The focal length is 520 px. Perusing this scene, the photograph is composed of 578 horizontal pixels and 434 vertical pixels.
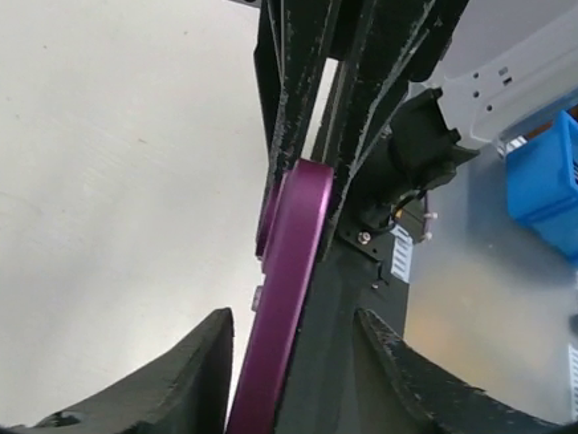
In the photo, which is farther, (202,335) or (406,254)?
(406,254)

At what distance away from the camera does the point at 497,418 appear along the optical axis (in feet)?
0.233

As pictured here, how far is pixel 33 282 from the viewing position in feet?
1.230

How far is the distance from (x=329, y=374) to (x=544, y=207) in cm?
47.2

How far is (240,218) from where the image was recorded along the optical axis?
0.509 m

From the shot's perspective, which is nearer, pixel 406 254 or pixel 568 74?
pixel 568 74

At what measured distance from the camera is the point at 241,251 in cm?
49.2

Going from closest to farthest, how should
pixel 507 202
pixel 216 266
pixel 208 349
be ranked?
pixel 208 349 < pixel 216 266 < pixel 507 202

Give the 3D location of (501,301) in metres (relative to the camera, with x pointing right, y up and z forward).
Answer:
(0.296, -0.118, 0.708)

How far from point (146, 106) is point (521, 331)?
1.867 feet

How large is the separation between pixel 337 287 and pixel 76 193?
267mm

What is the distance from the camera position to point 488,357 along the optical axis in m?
0.643

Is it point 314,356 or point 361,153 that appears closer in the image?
point 361,153

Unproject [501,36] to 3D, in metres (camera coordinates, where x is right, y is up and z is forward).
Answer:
(0.314, 0.265, 0.782)

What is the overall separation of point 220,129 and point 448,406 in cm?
48.6

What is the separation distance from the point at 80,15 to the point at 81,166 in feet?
0.518

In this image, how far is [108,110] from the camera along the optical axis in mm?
471

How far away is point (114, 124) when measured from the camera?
469 millimetres

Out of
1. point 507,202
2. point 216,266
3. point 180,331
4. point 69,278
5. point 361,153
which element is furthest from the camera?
point 507,202

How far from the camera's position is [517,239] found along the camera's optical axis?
2.613 ft

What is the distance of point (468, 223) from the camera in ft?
2.407

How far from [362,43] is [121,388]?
9.4cm

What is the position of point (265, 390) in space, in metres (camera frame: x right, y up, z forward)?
(-0.004, -0.030, 0.089)
